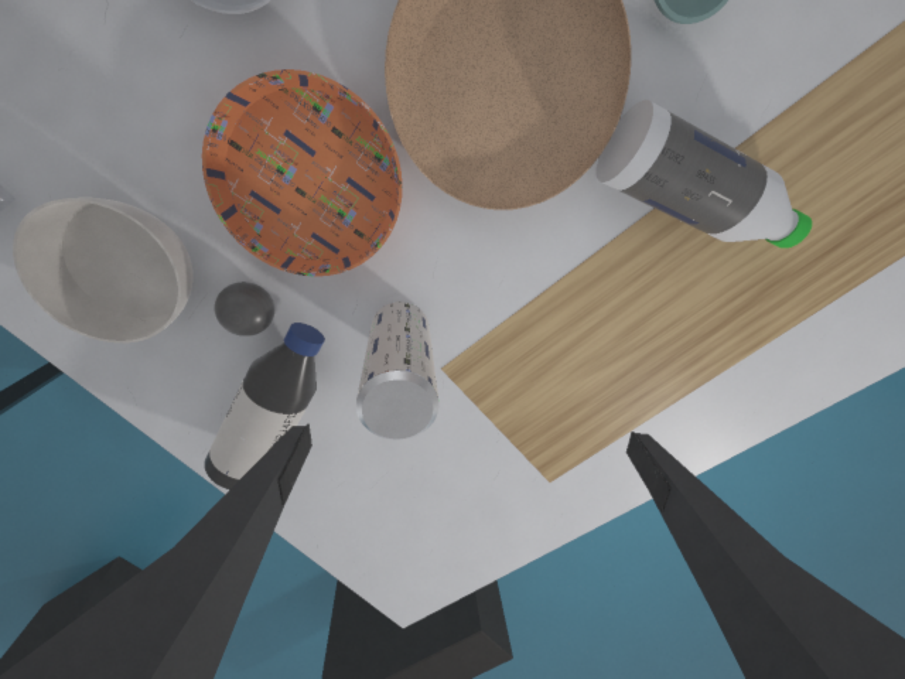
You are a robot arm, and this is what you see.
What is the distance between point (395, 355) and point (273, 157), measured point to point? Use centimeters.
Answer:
roughly 18cm
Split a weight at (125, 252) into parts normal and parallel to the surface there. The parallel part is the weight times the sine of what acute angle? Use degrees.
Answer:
roughly 0°
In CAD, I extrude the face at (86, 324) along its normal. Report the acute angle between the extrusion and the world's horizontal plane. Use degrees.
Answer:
roughly 6°
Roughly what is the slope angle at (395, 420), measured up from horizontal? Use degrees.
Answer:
roughly 0°
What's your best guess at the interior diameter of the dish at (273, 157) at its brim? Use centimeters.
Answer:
roughly 13cm
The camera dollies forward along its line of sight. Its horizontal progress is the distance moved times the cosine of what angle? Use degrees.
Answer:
roughly 64°
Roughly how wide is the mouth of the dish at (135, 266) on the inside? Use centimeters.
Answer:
roughly 10cm
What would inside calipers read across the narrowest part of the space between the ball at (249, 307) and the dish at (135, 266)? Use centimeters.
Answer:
roughly 2cm
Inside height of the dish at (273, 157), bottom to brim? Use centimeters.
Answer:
roughly 2cm
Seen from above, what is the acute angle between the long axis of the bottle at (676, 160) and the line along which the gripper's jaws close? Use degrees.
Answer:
roughly 21°
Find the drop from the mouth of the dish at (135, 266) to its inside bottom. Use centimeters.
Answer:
roughly 3cm
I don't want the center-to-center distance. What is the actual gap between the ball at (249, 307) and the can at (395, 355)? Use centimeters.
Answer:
roughly 8cm
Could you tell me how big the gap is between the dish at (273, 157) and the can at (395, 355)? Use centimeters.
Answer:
roughly 5cm
